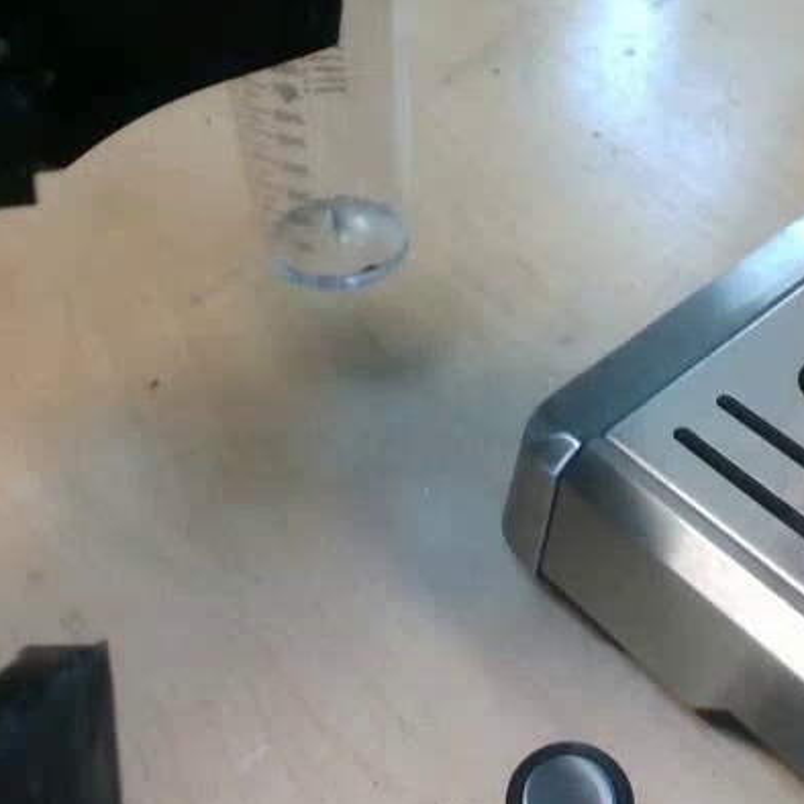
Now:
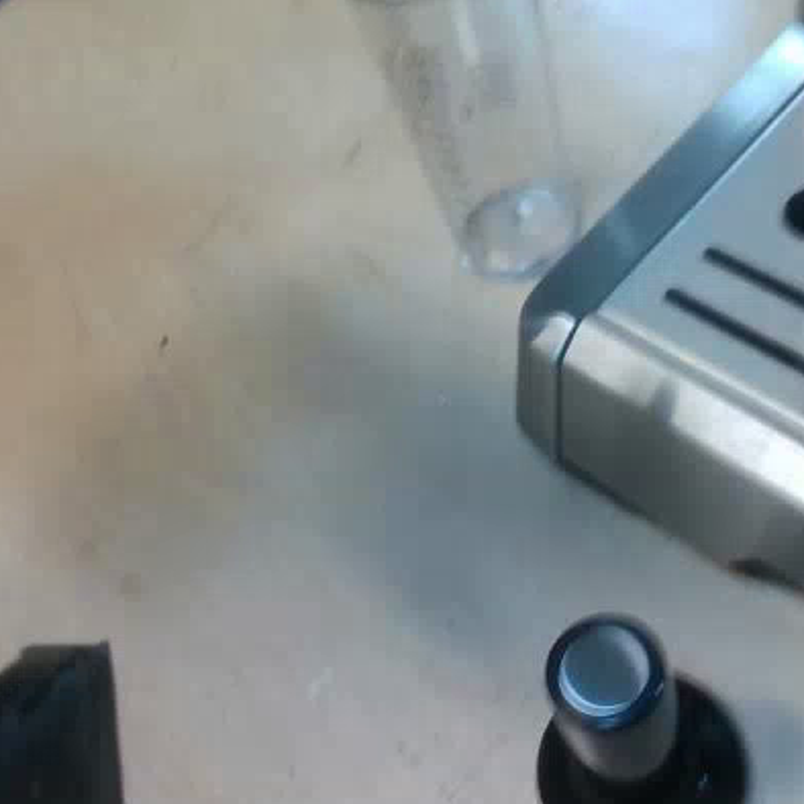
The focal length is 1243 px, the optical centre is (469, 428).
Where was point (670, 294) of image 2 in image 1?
[678, 434]
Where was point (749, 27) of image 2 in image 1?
[778, 192]
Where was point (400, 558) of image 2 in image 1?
[359, 645]
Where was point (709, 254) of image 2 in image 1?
[721, 402]
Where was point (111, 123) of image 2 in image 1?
[139, 162]
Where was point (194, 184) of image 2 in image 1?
[213, 237]
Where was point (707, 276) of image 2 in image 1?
[717, 423]
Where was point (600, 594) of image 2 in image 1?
[559, 716]
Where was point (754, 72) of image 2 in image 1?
[783, 239]
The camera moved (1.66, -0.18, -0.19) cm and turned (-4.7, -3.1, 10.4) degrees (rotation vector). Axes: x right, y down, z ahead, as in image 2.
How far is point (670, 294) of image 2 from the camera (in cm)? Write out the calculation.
In image 1: (678, 434)
Lens distortion: small
Without the rotation = (678, 434) rotated by (4.7, 3.1, -10.4) degrees = (737, 287)
Parallax in x = 737 - 670 = 67 px
Pixels from centre = 737 - 469 = 268 px
Depth = (focal length * move right - pixels from centre * move ahead) / parallax = (1243 * 1.66 - 268 * (-0.19)) / 67 = (2063.38 - (-50.92)) / 67 = 2114.3 / 67 = 31.6 cm
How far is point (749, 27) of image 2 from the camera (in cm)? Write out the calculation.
In image 1: (778, 192)
Lens distortion: small
Without the rotation = (778, 192) rotated by (4.7, 3.1, -10.4) degrees = (798, 20)
Parallax in x = 798 - 749 = 49 px
Pixels from centre = 798 - 469 = 329 px
Depth = (focal length * move right - pixels from centre * move ahead) / parallax = (1243 * 1.66 - 329 * (-0.19)) / 49 = (2063.38 - (-62.51)) / 49 = 2125.89 / 49 = 43.4 cm
